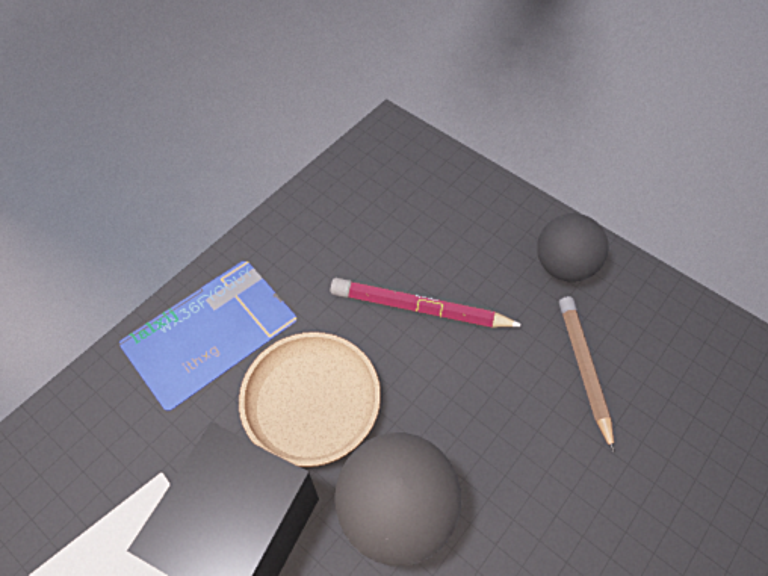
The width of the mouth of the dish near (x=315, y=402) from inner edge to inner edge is 6.7 centimetres.
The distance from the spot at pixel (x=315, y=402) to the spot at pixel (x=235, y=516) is 8.6 centimetres.
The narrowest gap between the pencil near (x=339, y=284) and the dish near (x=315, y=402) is 3.1 centimetres.
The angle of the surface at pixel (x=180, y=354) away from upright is 90°.
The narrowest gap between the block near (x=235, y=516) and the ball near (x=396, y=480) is 1.0 centimetres.
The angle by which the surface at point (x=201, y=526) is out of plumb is 90°.
